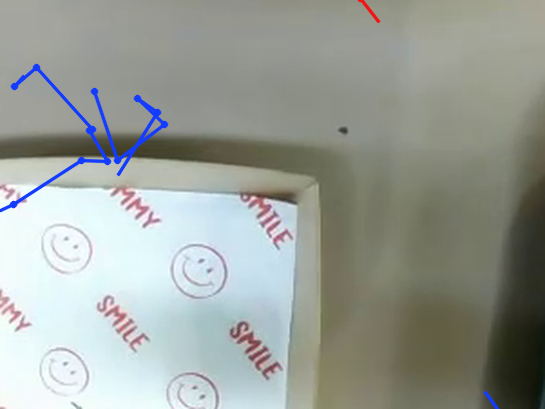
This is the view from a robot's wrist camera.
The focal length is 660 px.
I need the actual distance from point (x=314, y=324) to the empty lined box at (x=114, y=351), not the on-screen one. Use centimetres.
6.9
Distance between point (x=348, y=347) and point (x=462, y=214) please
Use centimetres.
5.6
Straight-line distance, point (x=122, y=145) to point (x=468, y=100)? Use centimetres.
10.7
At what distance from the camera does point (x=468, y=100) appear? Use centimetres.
19.2
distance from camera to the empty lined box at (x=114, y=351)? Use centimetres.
21.2
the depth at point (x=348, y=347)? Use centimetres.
20.5
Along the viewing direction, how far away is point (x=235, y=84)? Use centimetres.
19.7
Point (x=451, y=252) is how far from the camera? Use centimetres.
19.8
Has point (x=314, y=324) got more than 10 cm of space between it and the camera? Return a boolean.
True
